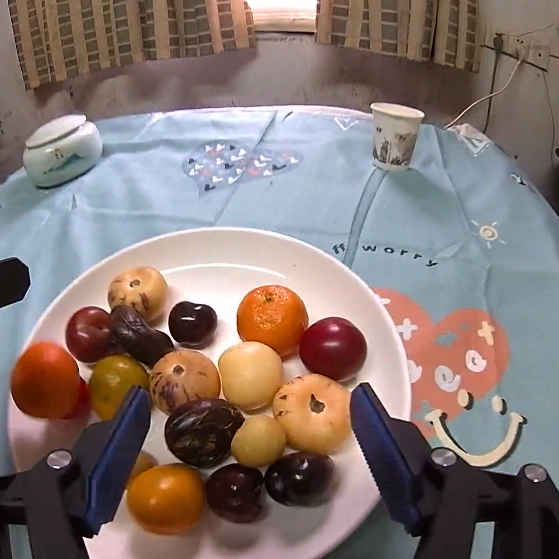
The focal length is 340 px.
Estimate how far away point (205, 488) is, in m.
0.154
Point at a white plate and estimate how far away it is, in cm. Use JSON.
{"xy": [215, 267], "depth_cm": 27.4}
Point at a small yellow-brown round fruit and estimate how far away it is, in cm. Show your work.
Position in the image: (252, 371)
Edges: (221, 381), (283, 369)
Span in the image = sqrt((283 - 221)**2 + (381 - 369)**2) = 63 px
Actual span ~ 3.5 cm
Distance = focal length * actual span / span in the image = 340 * 3.5 / 63 = 18.9 cm
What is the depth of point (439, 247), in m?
0.295
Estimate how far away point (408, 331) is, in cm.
23.7
